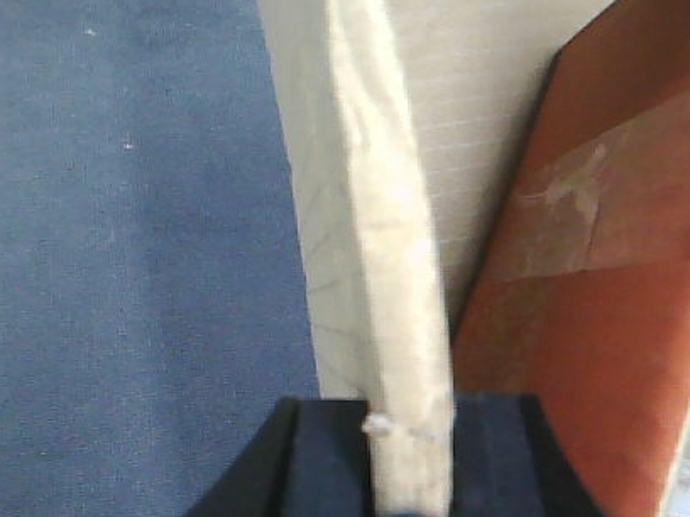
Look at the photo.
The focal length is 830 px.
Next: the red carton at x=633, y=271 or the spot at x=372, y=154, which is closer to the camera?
spot at x=372, y=154
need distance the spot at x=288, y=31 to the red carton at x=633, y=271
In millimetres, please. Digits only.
90
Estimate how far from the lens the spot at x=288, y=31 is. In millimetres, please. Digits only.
127
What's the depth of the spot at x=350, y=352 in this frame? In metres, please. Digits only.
0.115
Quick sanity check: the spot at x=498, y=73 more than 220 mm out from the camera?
Yes.
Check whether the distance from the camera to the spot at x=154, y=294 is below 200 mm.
No.
